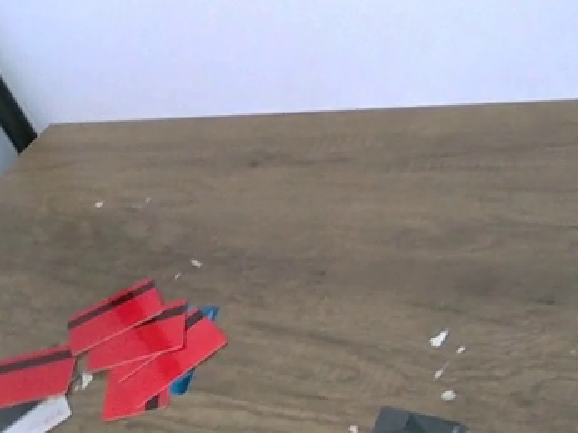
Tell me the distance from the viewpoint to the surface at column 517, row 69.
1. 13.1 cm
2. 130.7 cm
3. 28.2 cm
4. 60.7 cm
4
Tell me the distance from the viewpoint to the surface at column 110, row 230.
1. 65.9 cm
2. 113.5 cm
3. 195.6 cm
1
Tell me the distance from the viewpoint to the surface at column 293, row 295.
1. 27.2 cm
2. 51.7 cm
2
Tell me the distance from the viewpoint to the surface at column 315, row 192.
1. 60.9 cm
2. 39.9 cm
1
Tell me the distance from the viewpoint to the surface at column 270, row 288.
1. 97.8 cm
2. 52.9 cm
2
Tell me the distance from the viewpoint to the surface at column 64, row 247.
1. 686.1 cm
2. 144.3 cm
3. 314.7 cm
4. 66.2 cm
4
